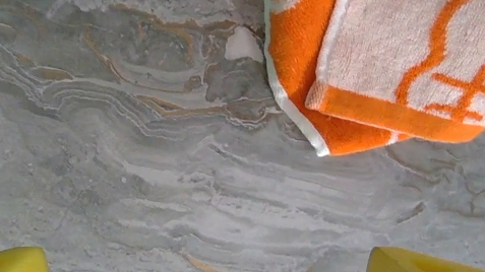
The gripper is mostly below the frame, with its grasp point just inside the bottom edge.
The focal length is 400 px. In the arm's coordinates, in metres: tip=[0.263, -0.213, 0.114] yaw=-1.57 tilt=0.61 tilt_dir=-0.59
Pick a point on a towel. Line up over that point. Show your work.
Towel: at (389, 46)
Spot straight below the gripper: (129, 205)
Offset right in the image ≈ 0.120 m
Offset up in the image ≈ 0.075 m
Image right, in the arm's axes = (cos(yaw), sin(yaw)) = (cos(-1.57), sin(-1.57)) = (0.001, -1.000)
Image up, in the arm's axes = (-sin(yaw), cos(yaw)) = (1.000, 0.001)
Move = offset right × image right + offset up × image up = 0.120 × (0.001, -1.000) + 0.075 × (1.000, 0.001) = (0.075, -0.120) m
Goal = tip + move = (0.263, -0.213) + (0.075, -0.120) = (0.338, -0.333) m
Length of the move = √(0.075² + (-0.120)²) = 0.142 m
Already lined up (within 0.02 m)? 0.142 ≥ 0.02, so no
